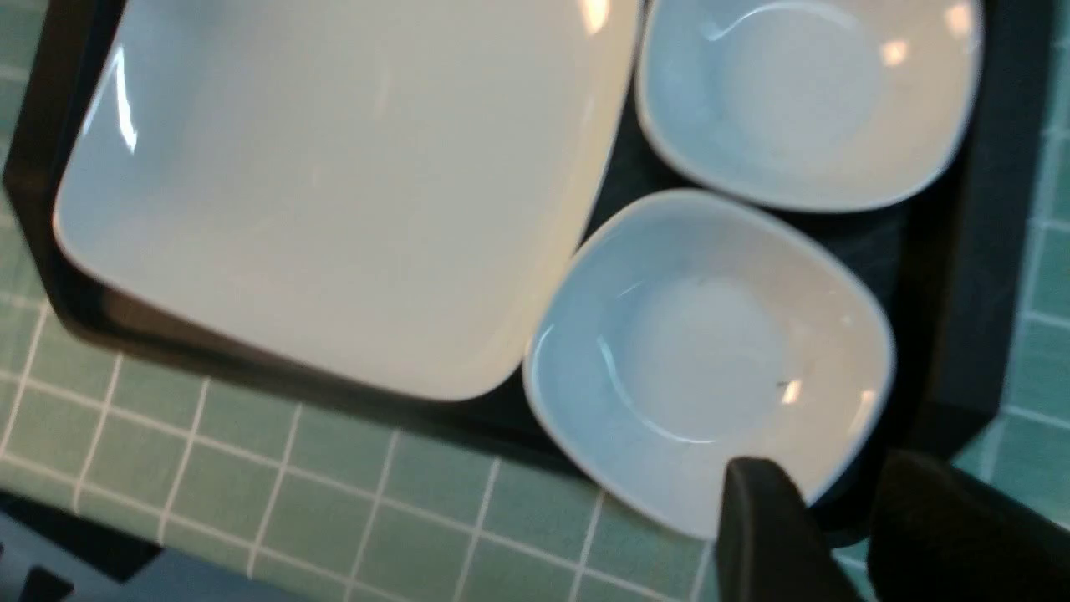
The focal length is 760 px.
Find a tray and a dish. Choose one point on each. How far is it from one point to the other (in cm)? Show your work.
Tray: at (930, 249), depth ≈ 30.5 cm
Dish: at (711, 356), depth ≈ 32.7 cm
Offset across the image ≈ 9.3 cm
Depth offset = 32.7 - 30.5 = 2.2 cm
Total distance = sqrt(offset across the image^2 + depth offset^2) = sqrt(9.3^2 + 2.2^2) = 9.6 cm
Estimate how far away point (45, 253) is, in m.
0.363
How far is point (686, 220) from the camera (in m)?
0.336
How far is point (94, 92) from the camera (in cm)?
36.7
